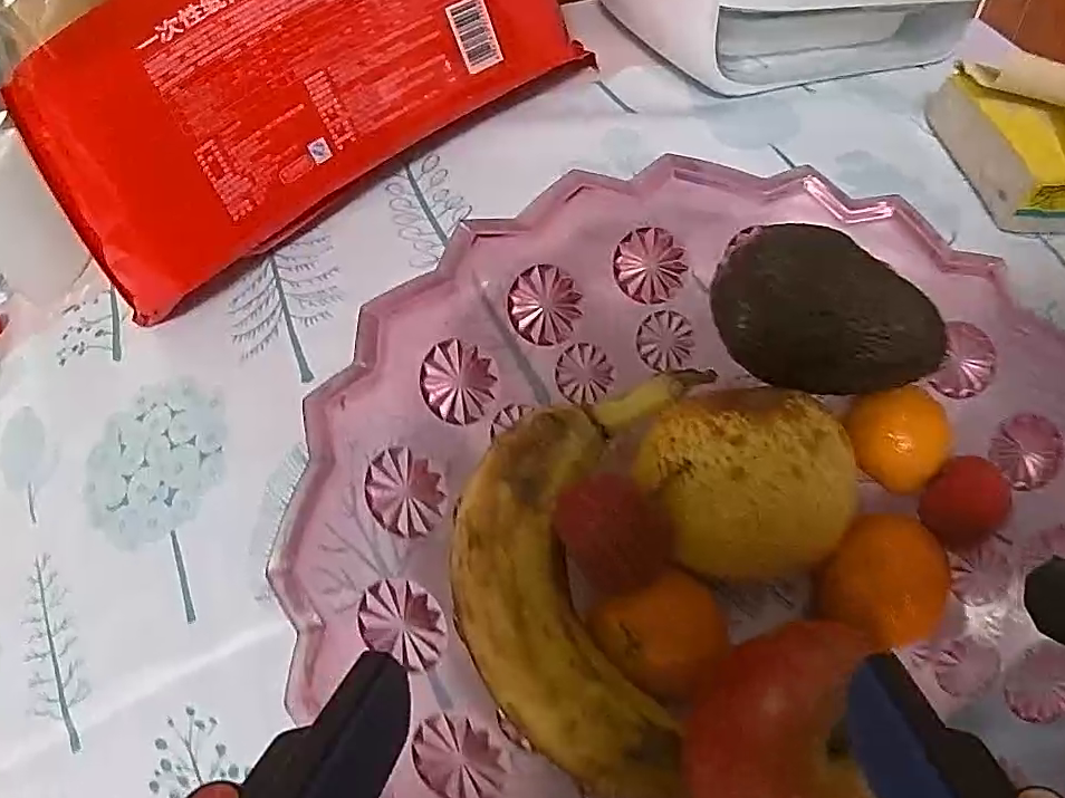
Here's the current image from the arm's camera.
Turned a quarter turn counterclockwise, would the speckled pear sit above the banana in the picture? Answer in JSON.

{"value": "yes"}

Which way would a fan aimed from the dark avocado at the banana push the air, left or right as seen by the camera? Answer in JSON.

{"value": "left"}

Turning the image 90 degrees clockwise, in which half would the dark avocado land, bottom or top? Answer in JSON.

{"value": "bottom"}

